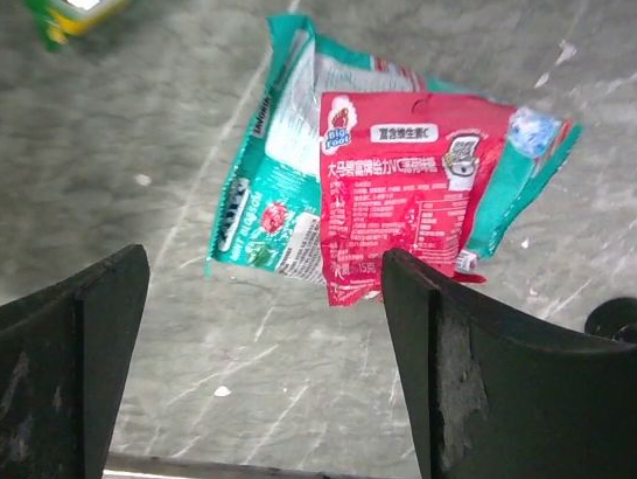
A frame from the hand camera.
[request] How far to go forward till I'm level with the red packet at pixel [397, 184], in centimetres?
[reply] 5.1 cm
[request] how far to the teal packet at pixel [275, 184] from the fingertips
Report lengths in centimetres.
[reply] 7.3 cm
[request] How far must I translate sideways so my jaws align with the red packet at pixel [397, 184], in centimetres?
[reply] 5.3 cm right
